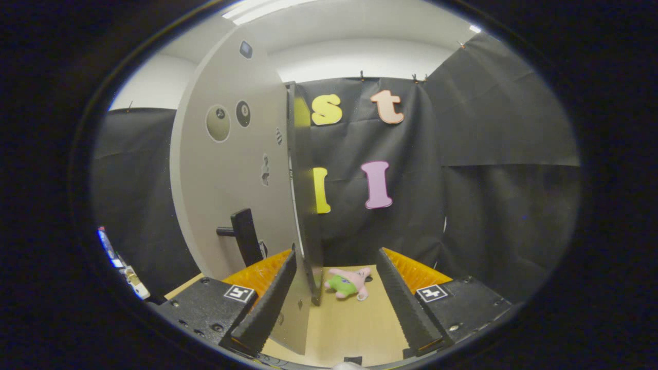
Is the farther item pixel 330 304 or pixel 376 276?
pixel 376 276

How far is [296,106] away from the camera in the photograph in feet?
1.41

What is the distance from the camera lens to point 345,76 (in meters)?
0.90

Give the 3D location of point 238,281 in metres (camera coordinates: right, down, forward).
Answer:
(-0.063, 0.069, 0.083)

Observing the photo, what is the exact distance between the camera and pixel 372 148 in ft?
3.03

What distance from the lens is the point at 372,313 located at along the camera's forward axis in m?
0.47

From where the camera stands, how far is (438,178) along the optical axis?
0.89 m

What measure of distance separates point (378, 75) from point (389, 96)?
9.64 inches

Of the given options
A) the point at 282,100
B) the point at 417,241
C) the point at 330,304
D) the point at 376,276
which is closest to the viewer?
the point at 282,100

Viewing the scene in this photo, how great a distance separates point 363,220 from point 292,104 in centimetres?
80.0

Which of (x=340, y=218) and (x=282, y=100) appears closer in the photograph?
(x=282, y=100)

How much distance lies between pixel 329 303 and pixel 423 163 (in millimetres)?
987

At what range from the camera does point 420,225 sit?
0.94m

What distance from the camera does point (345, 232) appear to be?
3.270ft

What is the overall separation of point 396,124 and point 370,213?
0.64 m

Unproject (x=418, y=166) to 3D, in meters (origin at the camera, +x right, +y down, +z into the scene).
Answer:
(0.501, -0.175, 0.908)

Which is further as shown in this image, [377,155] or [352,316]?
[377,155]

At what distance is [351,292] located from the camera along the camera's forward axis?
584mm

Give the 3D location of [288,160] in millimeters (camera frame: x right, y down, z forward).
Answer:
(-121, -95, 430)

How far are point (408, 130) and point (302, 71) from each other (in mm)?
950

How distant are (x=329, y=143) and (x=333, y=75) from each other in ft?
2.05

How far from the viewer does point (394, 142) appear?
902mm

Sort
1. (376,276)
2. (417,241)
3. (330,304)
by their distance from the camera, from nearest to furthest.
(330,304), (376,276), (417,241)
